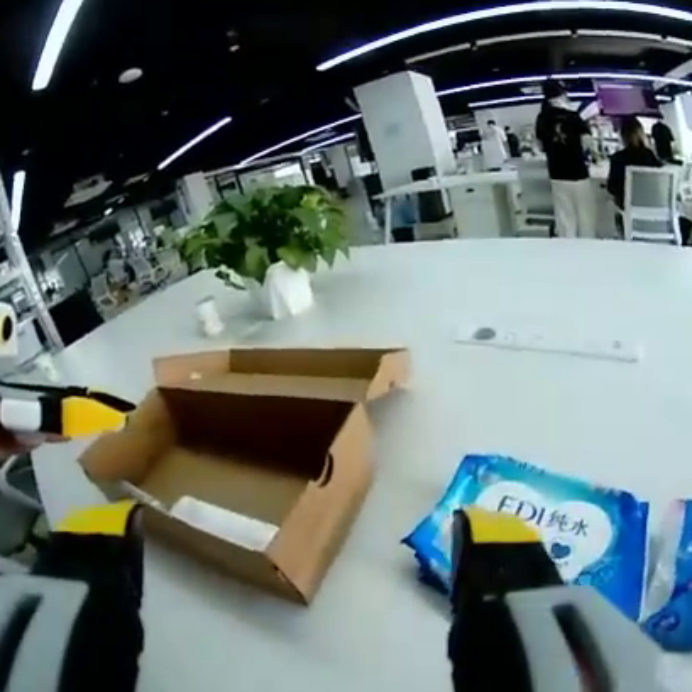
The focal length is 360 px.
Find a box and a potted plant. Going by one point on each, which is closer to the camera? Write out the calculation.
Box: at (244, 454), depth ≈ 40.4 cm
Potted plant: at (264, 239), depth ≈ 69.1 cm
Depths: 40.4 < 69.1
Closer to the camera: box
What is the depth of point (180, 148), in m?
4.893
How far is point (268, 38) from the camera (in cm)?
267.1
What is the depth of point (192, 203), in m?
5.564
